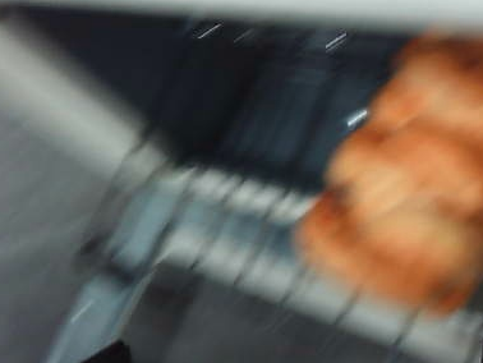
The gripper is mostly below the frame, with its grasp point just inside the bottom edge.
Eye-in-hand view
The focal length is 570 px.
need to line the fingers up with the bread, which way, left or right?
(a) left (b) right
(b) right
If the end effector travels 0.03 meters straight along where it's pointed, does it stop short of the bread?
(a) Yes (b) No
(a) Yes
